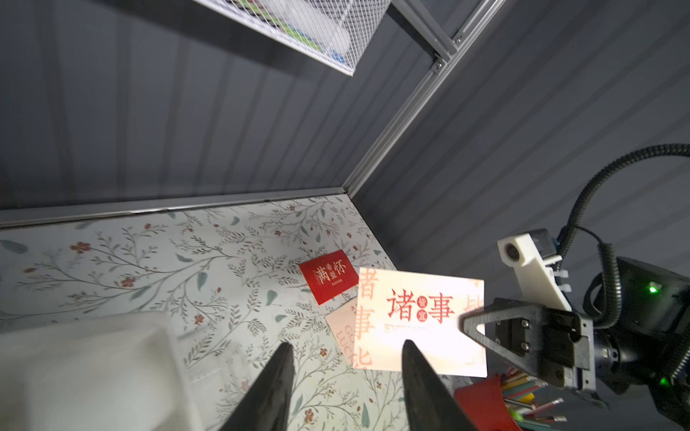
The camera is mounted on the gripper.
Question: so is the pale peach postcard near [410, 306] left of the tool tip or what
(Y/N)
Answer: N

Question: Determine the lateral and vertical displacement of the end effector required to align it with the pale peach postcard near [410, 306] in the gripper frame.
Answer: It's 7.1 centimetres right and 11.1 centimetres down.

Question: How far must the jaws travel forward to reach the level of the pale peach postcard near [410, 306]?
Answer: I'd say 12.8 centimetres.

